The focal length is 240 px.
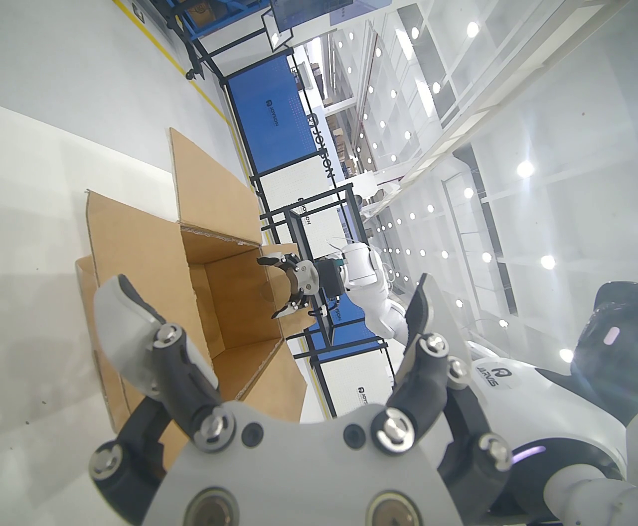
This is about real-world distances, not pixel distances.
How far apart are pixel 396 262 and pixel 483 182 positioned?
281.7 centimetres

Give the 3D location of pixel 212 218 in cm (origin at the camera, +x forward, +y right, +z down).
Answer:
(34.2, -13.4, -7.0)

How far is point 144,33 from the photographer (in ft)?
5.451

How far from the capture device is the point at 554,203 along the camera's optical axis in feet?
10.782

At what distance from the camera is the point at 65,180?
1.001 feet

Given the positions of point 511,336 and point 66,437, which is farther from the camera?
point 511,336

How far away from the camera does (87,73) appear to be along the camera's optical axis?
106.1 cm

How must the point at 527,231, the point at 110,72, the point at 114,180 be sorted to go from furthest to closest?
the point at 527,231 → the point at 110,72 → the point at 114,180

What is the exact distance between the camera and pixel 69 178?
311 mm

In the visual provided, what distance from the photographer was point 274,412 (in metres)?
0.368

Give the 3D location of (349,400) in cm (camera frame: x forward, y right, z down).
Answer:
(339.0, 64.3, 192.1)

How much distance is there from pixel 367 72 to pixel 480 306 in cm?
535.3

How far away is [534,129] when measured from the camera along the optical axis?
3.244 metres

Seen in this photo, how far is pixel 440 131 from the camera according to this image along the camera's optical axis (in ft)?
14.083

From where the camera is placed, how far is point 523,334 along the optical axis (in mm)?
4097

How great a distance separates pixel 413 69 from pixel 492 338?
5.365 metres

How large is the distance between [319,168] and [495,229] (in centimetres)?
357.6

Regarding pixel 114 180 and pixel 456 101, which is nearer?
pixel 114 180

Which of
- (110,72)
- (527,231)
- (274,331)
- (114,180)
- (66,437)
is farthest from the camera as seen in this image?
(527,231)

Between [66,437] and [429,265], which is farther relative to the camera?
[429,265]

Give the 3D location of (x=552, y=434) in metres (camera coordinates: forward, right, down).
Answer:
(0.328, 0.383, 0.260)

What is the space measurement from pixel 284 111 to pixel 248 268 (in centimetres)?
334.3

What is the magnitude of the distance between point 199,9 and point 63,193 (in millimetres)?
3208
